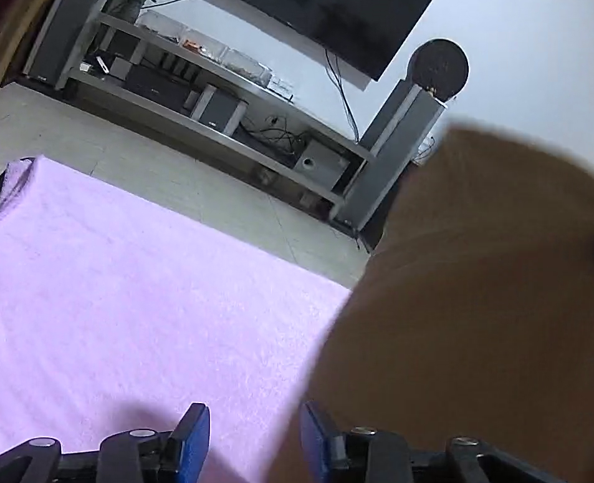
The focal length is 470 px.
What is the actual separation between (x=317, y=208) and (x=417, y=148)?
0.684 meters

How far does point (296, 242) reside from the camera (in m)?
2.117

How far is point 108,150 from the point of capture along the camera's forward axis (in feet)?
5.837

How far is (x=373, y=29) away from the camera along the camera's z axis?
2347 millimetres

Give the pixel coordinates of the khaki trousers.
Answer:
(494, 312)

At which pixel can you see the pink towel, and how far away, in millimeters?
(108, 312), 386 millimeters

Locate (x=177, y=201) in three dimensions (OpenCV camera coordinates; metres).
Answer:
(-0.452, -0.156, 1.723)

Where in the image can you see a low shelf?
(196,92)

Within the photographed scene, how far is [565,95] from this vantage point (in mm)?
2721

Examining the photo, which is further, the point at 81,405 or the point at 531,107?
the point at 531,107

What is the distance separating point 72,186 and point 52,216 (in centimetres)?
9.6

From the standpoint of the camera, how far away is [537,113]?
2.734 meters

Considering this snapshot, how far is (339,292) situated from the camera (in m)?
0.765

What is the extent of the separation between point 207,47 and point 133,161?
78.9 cm

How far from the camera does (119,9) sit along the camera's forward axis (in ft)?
6.468

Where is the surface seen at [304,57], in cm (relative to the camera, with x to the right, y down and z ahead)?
(5.3, -100.9, 240.2)

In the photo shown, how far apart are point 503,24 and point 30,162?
2.834 m

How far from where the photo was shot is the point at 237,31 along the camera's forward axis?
2.257 metres

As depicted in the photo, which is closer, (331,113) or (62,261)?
(62,261)

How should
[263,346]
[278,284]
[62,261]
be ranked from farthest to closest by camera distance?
[278,284] > [263,346] > [62,261]
